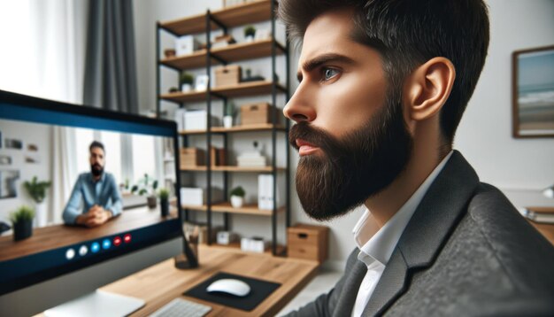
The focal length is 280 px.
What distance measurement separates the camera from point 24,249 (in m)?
0.63

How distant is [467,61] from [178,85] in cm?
335

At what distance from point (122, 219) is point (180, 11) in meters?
3.26

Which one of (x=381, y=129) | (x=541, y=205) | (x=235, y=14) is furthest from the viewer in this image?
(x=235, y=14)

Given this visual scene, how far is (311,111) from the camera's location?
1.96ft

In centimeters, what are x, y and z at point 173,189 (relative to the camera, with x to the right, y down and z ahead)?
(-38, 11, 104)

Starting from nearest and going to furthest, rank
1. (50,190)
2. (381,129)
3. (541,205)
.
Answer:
(381,129), (50,190), (541,205)

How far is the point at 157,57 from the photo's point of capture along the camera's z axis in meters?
3.13

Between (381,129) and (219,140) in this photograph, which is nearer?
(381,129)

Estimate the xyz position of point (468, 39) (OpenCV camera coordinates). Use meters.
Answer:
(0.37, -0.23, 0.54)

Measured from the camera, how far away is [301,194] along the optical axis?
646mm

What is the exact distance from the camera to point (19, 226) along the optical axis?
0.64 metres

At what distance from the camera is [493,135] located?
2.29 meters

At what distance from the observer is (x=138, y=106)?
325 centimetres

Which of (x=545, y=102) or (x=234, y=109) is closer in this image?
(x=545, y=102)

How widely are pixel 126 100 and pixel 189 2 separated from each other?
4.50 ft

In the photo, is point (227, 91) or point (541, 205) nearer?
point (541, 205)

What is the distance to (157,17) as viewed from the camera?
3514 millimetres

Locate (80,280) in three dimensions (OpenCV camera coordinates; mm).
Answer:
(-495, 308, 718)

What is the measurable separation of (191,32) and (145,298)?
310 cm

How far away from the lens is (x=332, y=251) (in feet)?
9.09

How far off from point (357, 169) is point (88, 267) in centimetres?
72

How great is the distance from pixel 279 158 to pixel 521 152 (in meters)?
2.02
